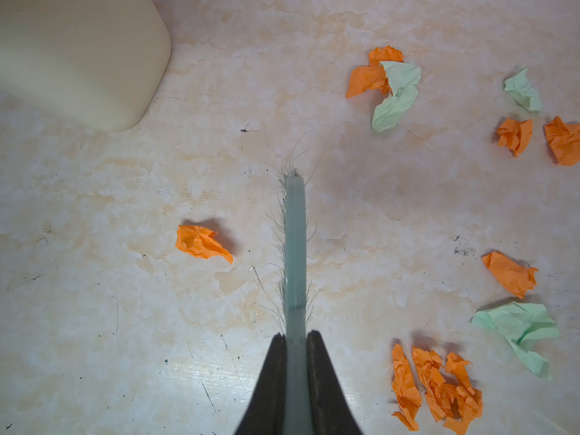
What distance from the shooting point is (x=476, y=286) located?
0.298 metres

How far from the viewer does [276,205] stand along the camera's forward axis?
1.074ft

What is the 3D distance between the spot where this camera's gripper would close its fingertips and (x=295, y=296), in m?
0.019

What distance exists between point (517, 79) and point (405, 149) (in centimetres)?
18.4

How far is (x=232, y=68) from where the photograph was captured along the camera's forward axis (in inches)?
14.16

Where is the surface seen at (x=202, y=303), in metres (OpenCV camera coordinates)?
(-0.110, 0.101, 0.316)

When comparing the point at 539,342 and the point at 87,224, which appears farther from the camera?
the point at 87,224

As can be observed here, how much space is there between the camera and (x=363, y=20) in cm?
35.9

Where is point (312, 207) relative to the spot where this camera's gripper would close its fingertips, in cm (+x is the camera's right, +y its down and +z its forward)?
(2.9, -6.0, 22.7)

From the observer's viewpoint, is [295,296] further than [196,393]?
No

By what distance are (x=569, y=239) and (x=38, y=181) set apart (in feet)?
2.340

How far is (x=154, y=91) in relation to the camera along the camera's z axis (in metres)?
0.360

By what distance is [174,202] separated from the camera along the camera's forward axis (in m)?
0.337

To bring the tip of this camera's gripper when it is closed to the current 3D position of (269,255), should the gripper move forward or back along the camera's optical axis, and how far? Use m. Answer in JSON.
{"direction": "forward", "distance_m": 0.223}

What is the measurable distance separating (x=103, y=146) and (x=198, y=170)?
146mm

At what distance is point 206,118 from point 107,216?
0.184m

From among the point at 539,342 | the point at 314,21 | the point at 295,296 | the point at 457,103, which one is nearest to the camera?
the point at 295,296

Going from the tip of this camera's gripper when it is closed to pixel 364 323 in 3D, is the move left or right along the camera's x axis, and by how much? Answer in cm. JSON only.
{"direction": "right", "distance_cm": 8.9}

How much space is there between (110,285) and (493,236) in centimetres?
49.6

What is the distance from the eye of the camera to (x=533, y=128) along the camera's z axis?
1.050 ft

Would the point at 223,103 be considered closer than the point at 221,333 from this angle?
No

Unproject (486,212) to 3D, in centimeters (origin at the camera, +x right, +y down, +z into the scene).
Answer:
(25.5, -0.6, 30.9)

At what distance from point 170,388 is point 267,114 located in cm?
35.1

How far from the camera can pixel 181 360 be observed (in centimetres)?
30.8

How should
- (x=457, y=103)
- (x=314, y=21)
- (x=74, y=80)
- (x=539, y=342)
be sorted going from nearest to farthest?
(x=74, y=80) → (x=539, y=342) → (x=457, y=103) → (x=314, y=21)

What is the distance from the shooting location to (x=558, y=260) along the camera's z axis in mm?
296

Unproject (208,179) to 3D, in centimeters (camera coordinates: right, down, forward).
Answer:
(-11.2, -5.0, 33.8)
